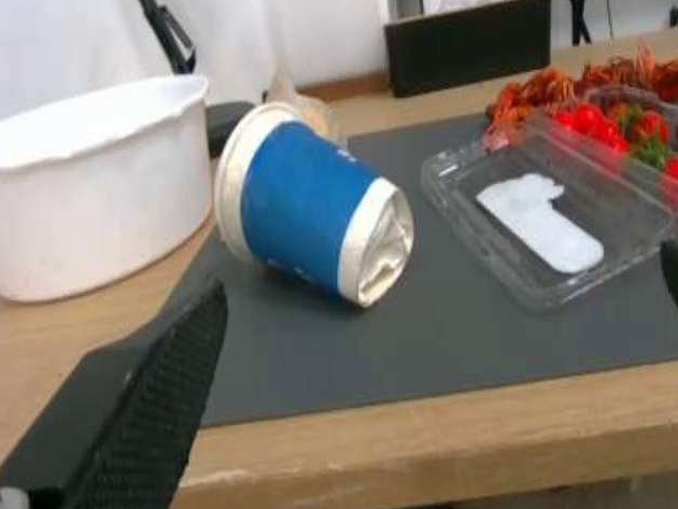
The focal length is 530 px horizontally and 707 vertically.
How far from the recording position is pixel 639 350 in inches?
9.48

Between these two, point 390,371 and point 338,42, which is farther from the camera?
point 338,42

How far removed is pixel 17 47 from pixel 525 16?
2.522 feet

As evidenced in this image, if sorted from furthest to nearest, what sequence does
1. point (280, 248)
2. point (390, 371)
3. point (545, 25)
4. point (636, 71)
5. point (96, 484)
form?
point (545, 25)
point (636, 71)
point (280, 248)
point (390, 371)
point (96, 484)

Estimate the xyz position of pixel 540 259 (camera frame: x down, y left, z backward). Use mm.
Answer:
(3, -127, -319)

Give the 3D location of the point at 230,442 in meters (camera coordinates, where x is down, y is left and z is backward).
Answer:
(0.069, 0.052, -0.264)

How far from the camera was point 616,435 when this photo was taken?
0.209m

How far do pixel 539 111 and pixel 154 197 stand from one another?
13.02 inches

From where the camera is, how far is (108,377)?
89 millimetres

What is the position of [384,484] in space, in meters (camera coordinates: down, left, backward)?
(0.076, -0.020, -0.233)

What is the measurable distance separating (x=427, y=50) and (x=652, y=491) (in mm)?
874

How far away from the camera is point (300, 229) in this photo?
325 millimetres

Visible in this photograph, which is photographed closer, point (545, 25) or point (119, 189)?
point (119, 189)

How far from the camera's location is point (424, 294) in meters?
0.322

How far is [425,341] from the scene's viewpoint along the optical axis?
0.286 metres

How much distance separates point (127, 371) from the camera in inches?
3.53

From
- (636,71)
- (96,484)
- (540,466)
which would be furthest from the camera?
(636,71)

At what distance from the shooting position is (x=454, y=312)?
0.988ft

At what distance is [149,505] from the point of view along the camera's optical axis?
91 millimetres

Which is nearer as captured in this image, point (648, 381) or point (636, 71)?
point (648, 381)

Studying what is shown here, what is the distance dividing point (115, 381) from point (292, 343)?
22.8 centimetres

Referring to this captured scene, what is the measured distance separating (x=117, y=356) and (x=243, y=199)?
25.8 centimetres

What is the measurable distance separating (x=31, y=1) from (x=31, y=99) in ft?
0.382
